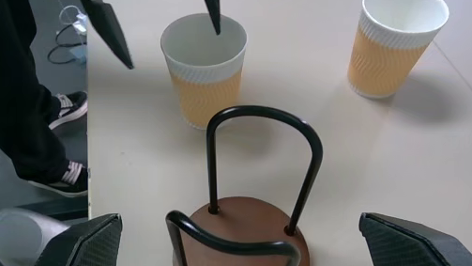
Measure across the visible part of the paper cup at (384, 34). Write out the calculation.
Actual span ≈ 6.4 cm
Edges: (360, 17), (417, 58)
Apparent span = √((417 − 360)² + (58 − 17)²) = 70 px
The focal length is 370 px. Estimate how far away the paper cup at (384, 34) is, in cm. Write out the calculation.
Depth = focal length × actual span / apparent span = 370 × 6.4 / 70 = 33.8 cm
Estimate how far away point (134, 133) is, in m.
0.37
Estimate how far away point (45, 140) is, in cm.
107.1
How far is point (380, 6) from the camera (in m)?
0.34
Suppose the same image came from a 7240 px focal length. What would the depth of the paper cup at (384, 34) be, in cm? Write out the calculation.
Depth = focal length × actual span / apparent span = 7240 × 6.4 / 70 = 661.9 cm
